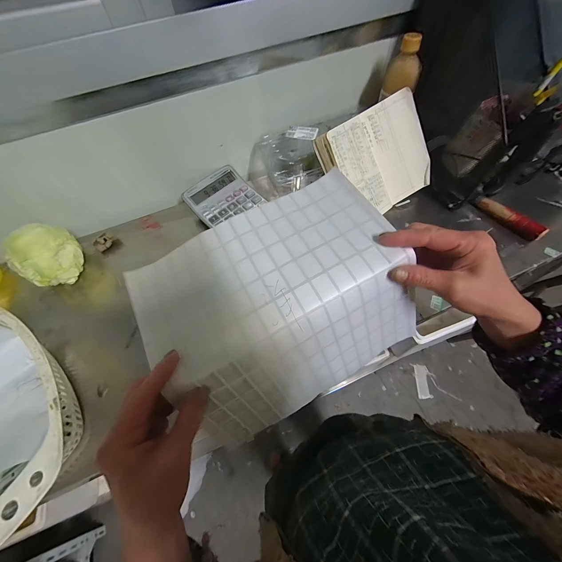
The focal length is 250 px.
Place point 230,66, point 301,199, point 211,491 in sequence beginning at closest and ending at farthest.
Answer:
point 301,199 → point 230,66 → point 211,491

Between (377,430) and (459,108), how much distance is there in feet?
1.962

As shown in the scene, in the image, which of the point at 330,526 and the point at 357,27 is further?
the point at 357,27

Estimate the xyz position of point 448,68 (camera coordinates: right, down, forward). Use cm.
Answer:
(30.7, -39.0, 46.1)

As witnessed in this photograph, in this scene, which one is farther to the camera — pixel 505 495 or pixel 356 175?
pixel 356 175

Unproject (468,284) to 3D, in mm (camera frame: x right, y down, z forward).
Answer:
(172, 3, 231)

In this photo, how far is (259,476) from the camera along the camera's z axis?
1.088 meters

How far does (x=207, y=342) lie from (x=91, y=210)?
0.459 metres

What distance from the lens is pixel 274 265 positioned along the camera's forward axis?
0.866 ft

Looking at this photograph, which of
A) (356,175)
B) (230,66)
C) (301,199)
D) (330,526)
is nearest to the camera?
(330,526)

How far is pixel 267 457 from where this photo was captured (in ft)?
3.668

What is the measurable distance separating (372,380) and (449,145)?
109.8 cm

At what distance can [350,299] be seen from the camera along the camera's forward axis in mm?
254

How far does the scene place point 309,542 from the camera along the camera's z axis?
8.84 inches

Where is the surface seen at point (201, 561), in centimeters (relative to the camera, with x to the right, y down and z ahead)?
(-7.5, 26.7, 23.9)

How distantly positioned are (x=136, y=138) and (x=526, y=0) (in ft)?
2.156

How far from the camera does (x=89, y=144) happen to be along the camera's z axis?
447 mm

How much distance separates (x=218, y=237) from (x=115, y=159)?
36.4 centimetres

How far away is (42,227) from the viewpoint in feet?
1.401

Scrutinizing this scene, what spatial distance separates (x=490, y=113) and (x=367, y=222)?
350 millimetres

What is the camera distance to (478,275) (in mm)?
230

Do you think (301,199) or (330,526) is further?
(301,199)

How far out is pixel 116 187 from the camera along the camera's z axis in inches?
19.90
